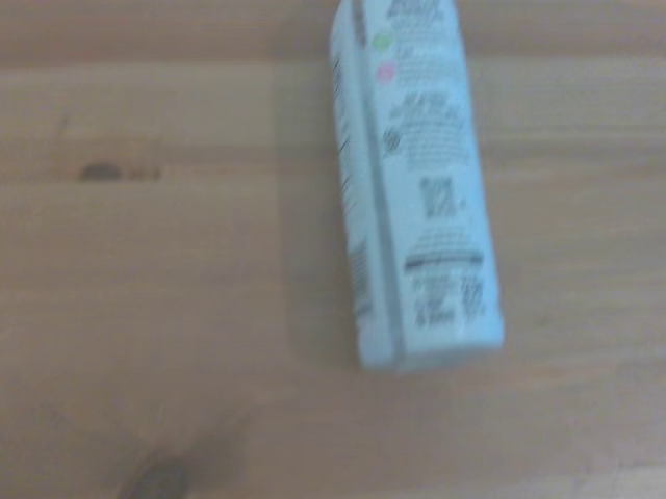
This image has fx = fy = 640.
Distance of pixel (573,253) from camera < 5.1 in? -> nope
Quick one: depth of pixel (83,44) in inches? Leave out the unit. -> 12.6
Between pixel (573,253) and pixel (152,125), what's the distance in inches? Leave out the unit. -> 8.4
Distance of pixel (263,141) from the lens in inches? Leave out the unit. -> 12.3
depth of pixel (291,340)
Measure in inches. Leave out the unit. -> 11.3
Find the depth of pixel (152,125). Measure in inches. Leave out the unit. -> 12.2
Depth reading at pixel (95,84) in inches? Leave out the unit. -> 12.4
